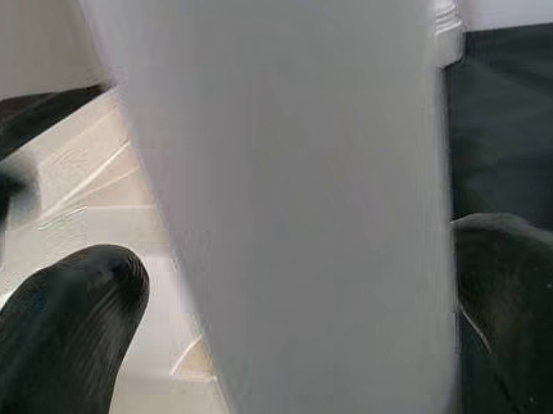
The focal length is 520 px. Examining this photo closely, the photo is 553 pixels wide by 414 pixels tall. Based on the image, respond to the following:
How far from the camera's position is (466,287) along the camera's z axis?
0.087 meters

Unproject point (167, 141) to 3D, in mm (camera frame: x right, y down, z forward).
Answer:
(-14, -8, 64)

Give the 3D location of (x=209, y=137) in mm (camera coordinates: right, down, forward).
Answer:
(-8, -8, 62)

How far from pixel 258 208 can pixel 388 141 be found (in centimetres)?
1.8

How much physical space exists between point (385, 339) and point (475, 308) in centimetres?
2.0

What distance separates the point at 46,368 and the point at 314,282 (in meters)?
0.035

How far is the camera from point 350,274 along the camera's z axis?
68mm

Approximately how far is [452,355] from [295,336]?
28mm

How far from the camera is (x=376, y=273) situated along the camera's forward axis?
69 millimetres

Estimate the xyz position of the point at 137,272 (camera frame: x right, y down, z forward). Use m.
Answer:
(-0.026, 0.012, 0.096)

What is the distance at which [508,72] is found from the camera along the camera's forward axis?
53.4 cm

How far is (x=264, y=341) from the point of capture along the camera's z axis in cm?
7.0

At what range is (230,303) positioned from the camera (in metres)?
0.070

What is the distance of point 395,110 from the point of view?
0.062 m

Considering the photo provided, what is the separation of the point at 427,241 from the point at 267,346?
25mm

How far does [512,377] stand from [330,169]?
0.131 feet

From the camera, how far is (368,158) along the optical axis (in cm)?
6.4

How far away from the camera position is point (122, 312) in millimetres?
85
